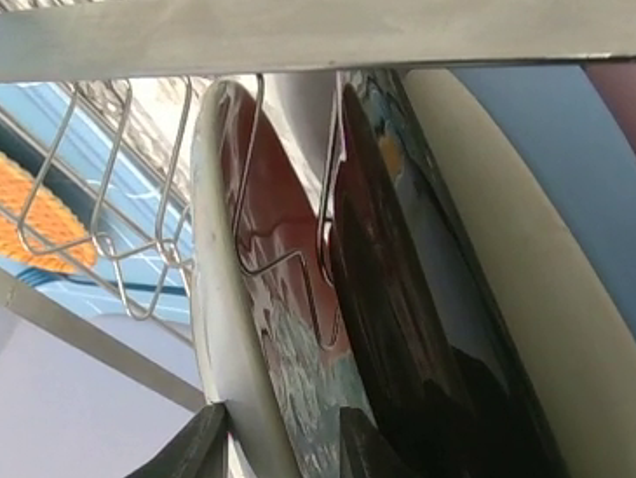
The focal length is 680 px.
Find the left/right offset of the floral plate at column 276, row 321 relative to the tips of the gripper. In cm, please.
left 0.2
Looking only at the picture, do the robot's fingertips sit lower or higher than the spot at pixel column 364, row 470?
higher
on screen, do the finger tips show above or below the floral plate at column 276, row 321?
below
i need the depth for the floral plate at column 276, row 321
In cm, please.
15.2
